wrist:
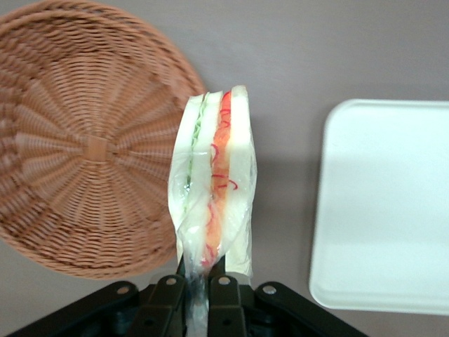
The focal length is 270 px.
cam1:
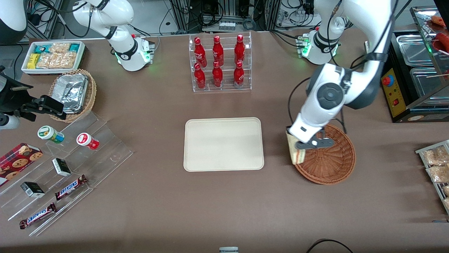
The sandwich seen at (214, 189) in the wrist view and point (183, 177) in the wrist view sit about 21 millimetres from each other.
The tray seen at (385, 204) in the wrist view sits 335 millimetres from the camera.
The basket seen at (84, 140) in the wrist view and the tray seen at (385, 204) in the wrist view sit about 375 millimetres from each other.
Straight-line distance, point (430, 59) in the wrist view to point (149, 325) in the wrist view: 374 millimetres.
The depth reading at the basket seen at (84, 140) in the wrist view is 322 millimetres.
